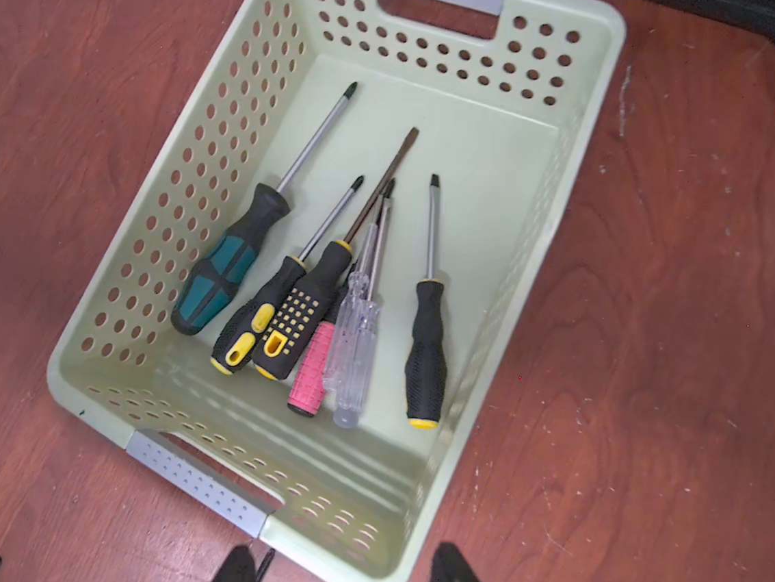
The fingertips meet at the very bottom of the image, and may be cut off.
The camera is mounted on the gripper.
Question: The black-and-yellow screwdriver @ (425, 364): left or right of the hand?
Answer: Right.

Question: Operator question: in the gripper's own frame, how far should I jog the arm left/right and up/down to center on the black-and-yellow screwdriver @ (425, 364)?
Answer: Right 4.2 centimetres / down 5.8 centimetres.

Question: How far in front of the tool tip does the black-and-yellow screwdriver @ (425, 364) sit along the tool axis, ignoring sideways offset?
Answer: 16.6 centimetres.

